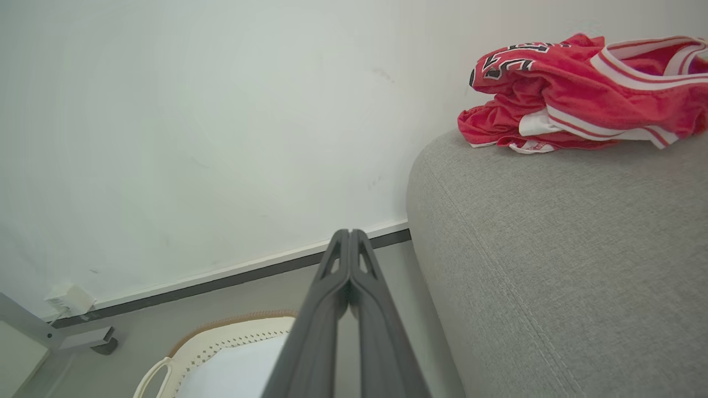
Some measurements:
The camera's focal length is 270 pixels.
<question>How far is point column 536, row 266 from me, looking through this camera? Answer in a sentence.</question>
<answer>From the viewpoint of this photo, point column 536, row 266 is 21.1 centimeters away.</answer>
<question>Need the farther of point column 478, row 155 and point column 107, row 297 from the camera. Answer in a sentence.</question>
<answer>Seen from the camera, of point column 478, row 155 and point column 107, row 297 the further one is point column 107, row 297.</answer>
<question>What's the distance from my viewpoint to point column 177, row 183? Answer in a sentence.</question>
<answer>Measured from the camera, point column 177, row 183 is 61.8 centimeters away.</answer>
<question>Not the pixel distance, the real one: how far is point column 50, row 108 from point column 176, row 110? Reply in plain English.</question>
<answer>Straight-line distance, point column 50, row 108 to point column 176, row 110: 25.7 centimeters.</answer>
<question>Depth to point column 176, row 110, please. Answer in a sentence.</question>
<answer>The camera depth at point column 176, row 110 is 52.6 centimeters.</answer>
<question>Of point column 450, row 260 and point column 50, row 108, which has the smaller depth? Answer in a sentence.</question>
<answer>Looking at point column 450, row 260 and point column 50, row 108, what sits nearer the lens is point column 450, row 260.</answer>
